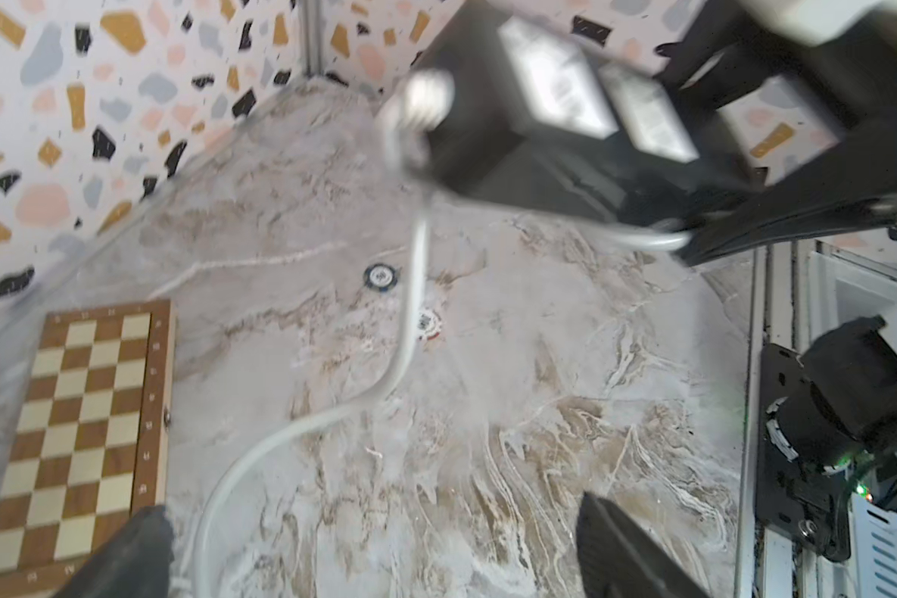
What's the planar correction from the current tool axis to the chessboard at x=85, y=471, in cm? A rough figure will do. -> You'd move 24 cm left and 27 cm down.
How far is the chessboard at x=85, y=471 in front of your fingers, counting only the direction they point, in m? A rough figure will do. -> 0.23 m along the approach axis.
